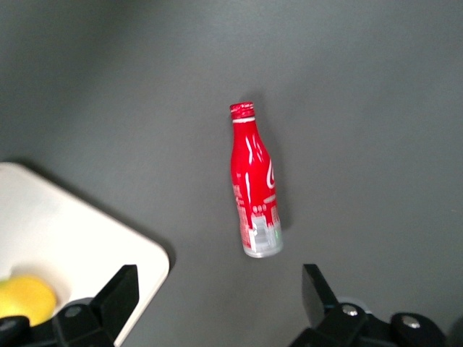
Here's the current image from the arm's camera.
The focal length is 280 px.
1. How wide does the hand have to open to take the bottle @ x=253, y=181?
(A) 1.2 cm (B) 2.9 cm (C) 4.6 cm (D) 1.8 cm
(C) 4.6 cm
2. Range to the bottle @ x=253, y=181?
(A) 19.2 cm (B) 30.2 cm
(B) 30.2 cm
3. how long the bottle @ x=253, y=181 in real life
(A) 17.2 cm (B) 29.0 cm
(A) 17.2 cm
